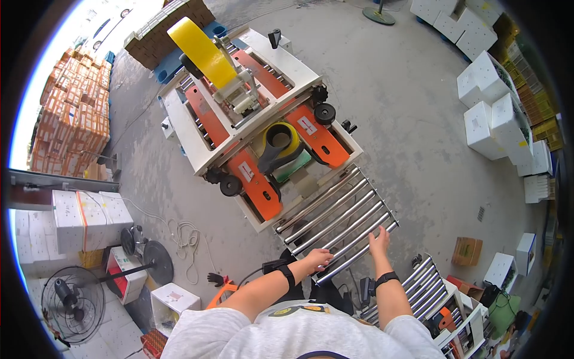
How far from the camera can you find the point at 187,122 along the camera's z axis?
58.5cm

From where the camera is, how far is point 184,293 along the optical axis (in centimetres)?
121.6

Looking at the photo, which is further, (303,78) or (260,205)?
(260,205)

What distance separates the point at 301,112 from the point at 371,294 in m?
0.63

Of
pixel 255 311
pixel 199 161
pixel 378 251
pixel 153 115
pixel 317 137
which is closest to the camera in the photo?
pixel 255 311

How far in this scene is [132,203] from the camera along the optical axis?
1.42 metres

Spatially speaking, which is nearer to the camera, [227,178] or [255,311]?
[255,311]

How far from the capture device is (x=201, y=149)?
1.846 ft

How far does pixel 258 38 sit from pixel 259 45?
1.96 inches

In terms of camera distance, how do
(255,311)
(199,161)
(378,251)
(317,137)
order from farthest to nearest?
(317,137) > (199,161) > (378,251) > (255,311)

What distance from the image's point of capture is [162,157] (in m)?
1.41

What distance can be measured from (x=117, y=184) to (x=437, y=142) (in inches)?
127.02

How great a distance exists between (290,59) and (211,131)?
43.3cm

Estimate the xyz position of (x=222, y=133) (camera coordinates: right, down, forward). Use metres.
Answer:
(-0.271, -0.231, 0.685)

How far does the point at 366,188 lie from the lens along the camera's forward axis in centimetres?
66.6

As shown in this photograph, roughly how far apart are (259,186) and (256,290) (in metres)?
0.38

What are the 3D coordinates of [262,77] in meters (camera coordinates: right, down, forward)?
(-0.114, -0.475, 0.661)

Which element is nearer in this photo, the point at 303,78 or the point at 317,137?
the point at 303,78

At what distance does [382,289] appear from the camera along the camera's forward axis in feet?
1.20

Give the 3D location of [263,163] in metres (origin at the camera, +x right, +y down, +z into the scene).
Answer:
(-0.075, -0.080, 0.528)

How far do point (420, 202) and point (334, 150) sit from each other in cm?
97.7

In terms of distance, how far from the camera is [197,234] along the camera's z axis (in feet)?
4.27

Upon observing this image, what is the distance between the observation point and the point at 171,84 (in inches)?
24.72
